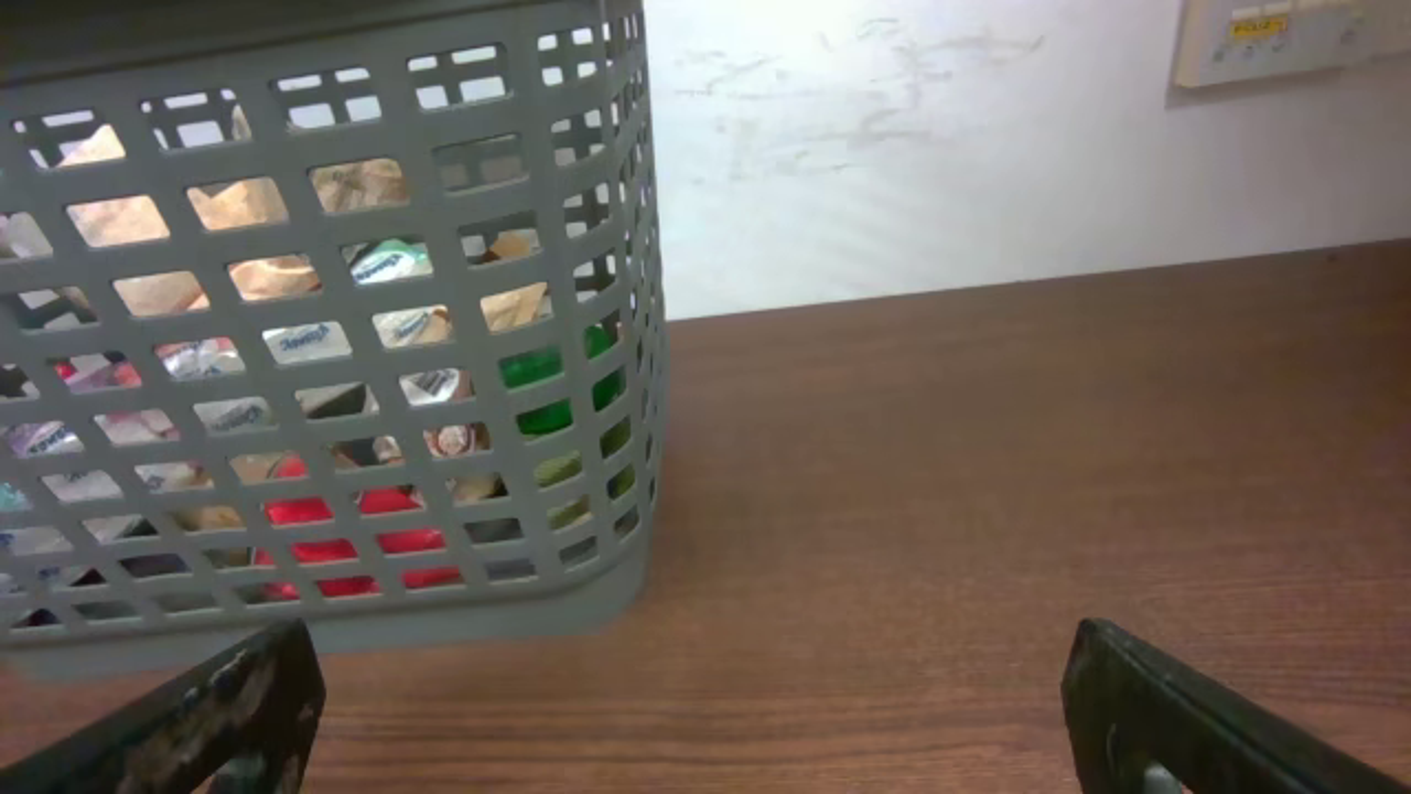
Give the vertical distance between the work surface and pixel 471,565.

approximately 6 cm

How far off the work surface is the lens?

approximately 25 cm

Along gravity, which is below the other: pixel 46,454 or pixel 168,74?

pixel 46,454

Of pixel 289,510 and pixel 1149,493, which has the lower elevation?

pixel 1149,493

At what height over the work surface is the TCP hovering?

approximately 17 cm

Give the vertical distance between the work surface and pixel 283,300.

approximately 18 cm

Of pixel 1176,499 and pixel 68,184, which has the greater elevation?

pixel 68,184

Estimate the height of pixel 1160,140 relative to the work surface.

approximately 10 cm

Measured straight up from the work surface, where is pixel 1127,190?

approximately 7 cm

